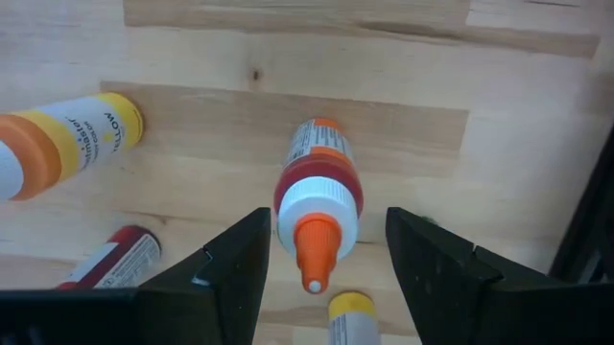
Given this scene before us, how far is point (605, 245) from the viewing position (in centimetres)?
17.7

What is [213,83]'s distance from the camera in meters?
0.181

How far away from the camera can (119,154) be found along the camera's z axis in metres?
0.201

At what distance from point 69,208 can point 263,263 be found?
19.9 centimetres

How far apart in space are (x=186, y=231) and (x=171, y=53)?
118 mm

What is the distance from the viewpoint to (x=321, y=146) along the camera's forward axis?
0.435ft

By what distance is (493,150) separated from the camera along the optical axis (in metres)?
0.188

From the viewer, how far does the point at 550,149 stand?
0.609 ft

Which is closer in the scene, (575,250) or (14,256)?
(575,250)

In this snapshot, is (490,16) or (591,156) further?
(591,156)

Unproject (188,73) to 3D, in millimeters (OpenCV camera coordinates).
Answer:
(-67, -56, 180)

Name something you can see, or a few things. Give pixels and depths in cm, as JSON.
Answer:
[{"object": "upright food coloring dropper", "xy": [318, 207], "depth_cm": 9.8}]

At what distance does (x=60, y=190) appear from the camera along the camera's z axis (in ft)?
0.696

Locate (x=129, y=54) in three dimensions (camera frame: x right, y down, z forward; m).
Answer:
(-0.100, -0.067, 0.177)

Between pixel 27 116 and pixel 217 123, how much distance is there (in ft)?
0.286

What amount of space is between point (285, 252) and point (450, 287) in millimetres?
159

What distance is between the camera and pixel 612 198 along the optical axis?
0.174 m

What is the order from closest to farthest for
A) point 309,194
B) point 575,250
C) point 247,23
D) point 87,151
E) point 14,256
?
1. point 309,194
2. point 87,151
3. point 247,23
4. point 575,250
5. point 14,256
